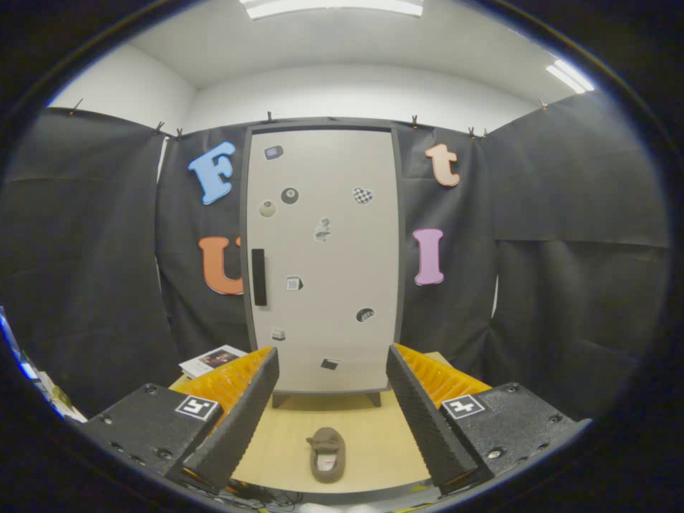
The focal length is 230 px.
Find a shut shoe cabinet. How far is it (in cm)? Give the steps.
Location: (325, 263)
Opposite edges: (241, 261), (400, 261)
Apparent span = 400 - 241 = 159 px
Real span ≈ 37.2 cm
Depth = focal length × real span / apparent span = 230 × 37.2 / 159 = 53.8 cm
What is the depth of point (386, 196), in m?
0.50
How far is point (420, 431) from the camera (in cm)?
7.1
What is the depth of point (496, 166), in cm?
96.5
